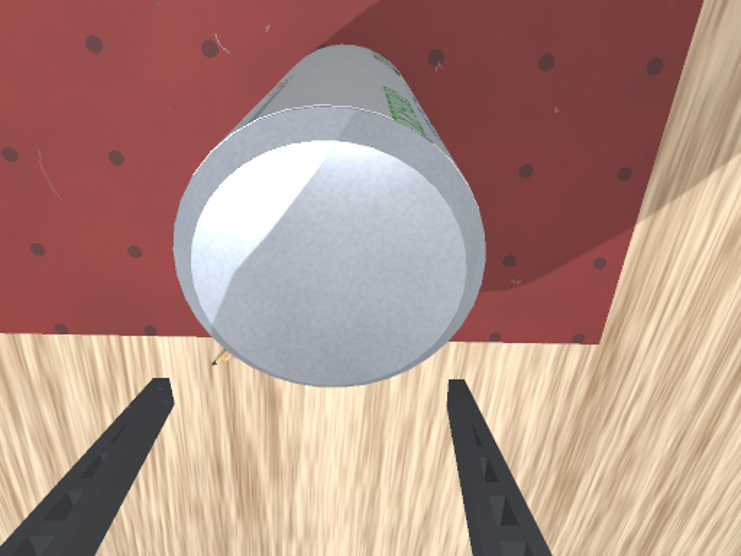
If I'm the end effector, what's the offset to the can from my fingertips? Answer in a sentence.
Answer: The end effector reaches the can with its fingertips after moving 10 mm right, 56 mm up and 29 mm back.
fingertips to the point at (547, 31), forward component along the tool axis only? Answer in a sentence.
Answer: The axial distance from the jaws to the point at (547, 31) is 107 mm.
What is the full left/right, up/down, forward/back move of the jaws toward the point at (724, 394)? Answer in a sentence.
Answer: The TCP reaches the point at (724, 394) after a tool-frame translation of 204 mm right, 94 mm down and 118 mm forward.
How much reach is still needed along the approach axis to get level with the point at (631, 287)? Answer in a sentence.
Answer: Looking down the gripper's axis, the fingertips are behind the point at (631, 287) by 113 mm.
